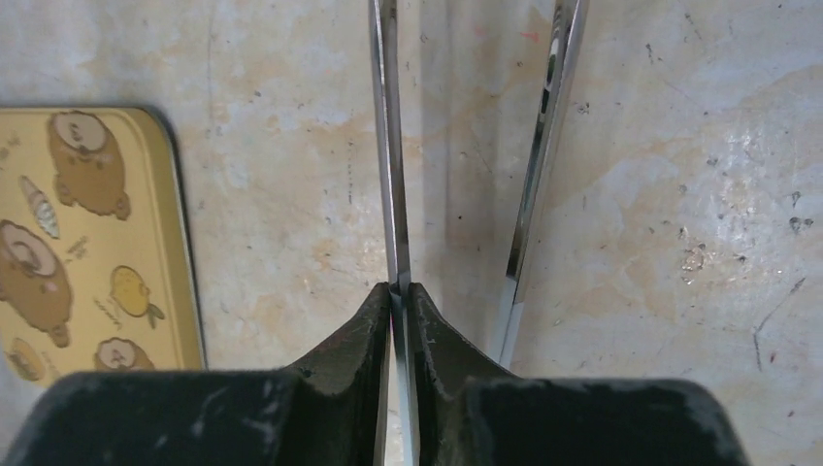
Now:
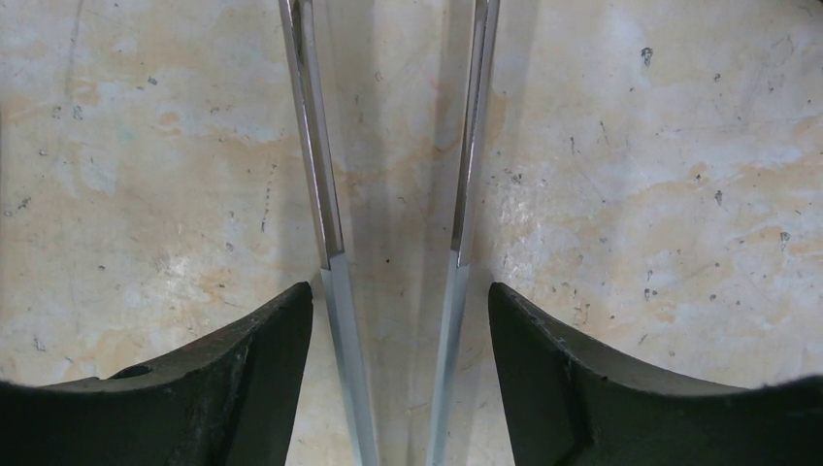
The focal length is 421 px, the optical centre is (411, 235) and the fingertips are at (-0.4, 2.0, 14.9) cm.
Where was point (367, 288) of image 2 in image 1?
[444, 247]
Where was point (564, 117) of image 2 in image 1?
[634, 23]
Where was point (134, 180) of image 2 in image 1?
[258, 175]
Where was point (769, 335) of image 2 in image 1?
out of view
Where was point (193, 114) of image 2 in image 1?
[287, 113]
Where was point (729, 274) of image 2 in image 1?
out of view
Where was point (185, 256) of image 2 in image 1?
[299, 232]
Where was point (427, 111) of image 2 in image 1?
[474, 58]
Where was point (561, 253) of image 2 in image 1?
[654, 186]
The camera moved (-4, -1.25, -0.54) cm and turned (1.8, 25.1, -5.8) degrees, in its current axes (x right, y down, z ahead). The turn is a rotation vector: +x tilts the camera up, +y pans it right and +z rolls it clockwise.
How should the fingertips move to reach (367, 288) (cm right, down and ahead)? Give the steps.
Match in image 1: (444, 247)
Lens distortion: small
Without the rotation = (444, 247) rotated by (-1.8, -25.1, 5.8) degrees = (251, 255)
Parallax in x = 251 − 367 = -116 px
Pixels from centre = 251 − 411 = -160 px
Depth = (focal length × move right − pixels from centre × move ahead) / parallax = (421 × (-4) − (-160) × (-0.54)) / (-116) = (-1684 − 86.4) / (-116) = -1770.4 / (-116) = 15.3 cm
Right of the camera = (x − centre x) × depth / focal length = (367 − 411) × 15.3 / 421 = -1.6 cm
Down from the camera = (y − centre y) × depth / focal length = (288 − 235) × 15.3 / 421 = 1.9 cm
From the fingertips = (right, down, depth) − fingertips = (-1.6, 1.9, 15.3) − (-0.4, 2.0, 14.9) = (-1.2, -0.1, 0.4) cm
Between the fingers? yes
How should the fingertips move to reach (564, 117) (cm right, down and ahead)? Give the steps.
Match in image 1: (634, 23)
Lens distortion: small
Without the rotation = (634, 23) rotated by (-1.8, -25.1, 5.8) degrees = (447, 76)
Parallax in x = 447 − 564 = -117 px
Pixels from centre = 447 − 411 = 36 px
Depth = (focal length × move right − pixels from centre × move ahead) / parallax = (421 × (-4) − 36 × (-0.54)) / (-117) = (-1684 − (-19.44)) / (-117) = -1664.56 / (-117) = 14.2 cm
Right of the camera = (x − centre x) × depth / focal length = (564 − 411) × 14.2 / 421 = 5.2 cm
Down from the camera = (y − centre y) × depth / focal length = (117 − 235) × 14.2 / 421 = -4.0 cm
From the fingertips = (right, down, depth) − fingertips = (5.2, -4.0, 14.2) − (-0.4, 2.0, 14.9) = (5.6, -6.0, -0.7) cm
Between the fingers? no
